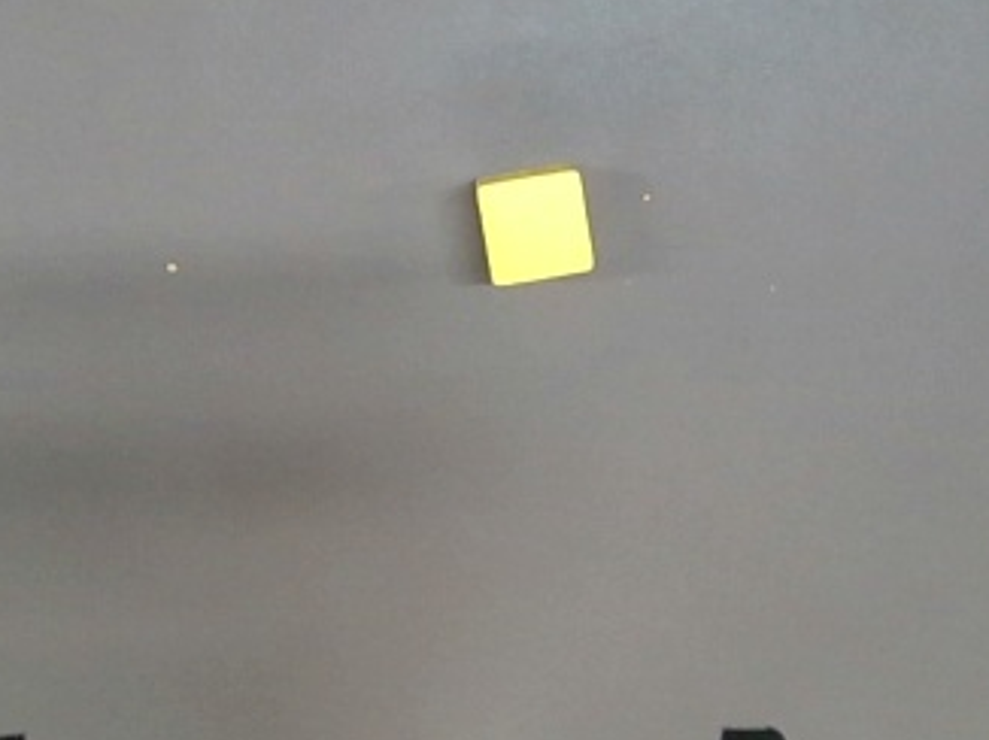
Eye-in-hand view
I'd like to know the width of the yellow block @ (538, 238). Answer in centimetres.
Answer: 5.0 centimetres
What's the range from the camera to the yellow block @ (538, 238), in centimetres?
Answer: 55.9 centimetres
